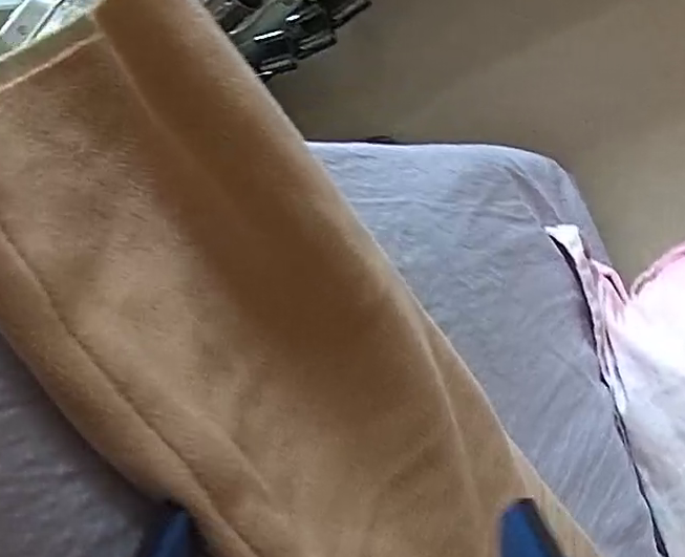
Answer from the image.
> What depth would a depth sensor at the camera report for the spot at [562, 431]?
28.2 centimetres
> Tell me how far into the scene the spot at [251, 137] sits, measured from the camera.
13.6 centimetres
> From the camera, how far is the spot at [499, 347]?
25.5 centimetres
